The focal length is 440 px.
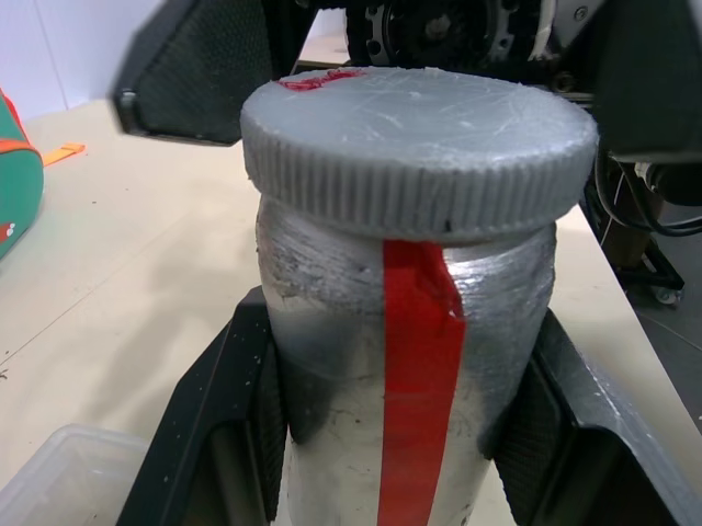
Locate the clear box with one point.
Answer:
(61, 478)

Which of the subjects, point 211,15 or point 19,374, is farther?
point 19,374

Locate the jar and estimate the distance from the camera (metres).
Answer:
[407,361], 0.058 metres

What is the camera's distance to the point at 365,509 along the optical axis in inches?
2.94

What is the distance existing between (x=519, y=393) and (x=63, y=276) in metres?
0.359

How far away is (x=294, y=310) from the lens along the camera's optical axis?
62mm

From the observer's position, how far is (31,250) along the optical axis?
1.162ft

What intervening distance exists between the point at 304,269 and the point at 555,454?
0.145ft

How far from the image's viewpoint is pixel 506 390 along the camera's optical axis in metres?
0.065

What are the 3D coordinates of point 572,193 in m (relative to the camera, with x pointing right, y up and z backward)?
(0.029, 0.009, -0.056)

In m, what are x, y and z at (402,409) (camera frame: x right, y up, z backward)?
(0.007, -0.021, -0.062)

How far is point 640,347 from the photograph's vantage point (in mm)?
298

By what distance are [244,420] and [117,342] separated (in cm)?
25.9

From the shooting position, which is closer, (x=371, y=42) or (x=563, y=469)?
(x=563, y=469)

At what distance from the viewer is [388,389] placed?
6.0 cm

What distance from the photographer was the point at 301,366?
0.066 metres

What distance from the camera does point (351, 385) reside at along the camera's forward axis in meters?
0.061

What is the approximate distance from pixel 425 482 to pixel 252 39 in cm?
8.6

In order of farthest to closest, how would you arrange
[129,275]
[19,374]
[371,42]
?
1. [129,275]
2. [19,374]
3. [371,42]
